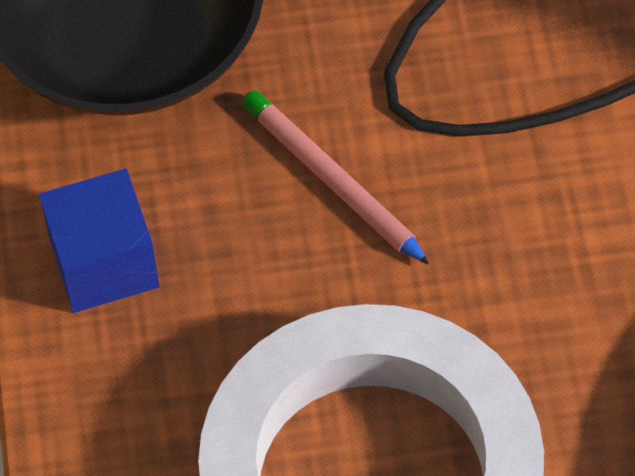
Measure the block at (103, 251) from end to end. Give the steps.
Real size: about 4.5 cm
Edges: (82, 181), (118, 299)
Apparent size = sqrt((118 - 82)^2 + (299 - 181)^2) = 123 px
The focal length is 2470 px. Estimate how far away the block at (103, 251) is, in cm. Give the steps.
Depth = focal length * real size / apparent size = 2470 * 4.5 / 123 = 90.4 cm
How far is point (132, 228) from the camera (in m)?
0.854
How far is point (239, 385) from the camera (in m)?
0.831
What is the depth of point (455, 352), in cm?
83.5
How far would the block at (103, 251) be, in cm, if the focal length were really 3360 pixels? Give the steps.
Depth = focal length * real size / apparent size = 3360 * 4.5 / 123 = 122.9 cm
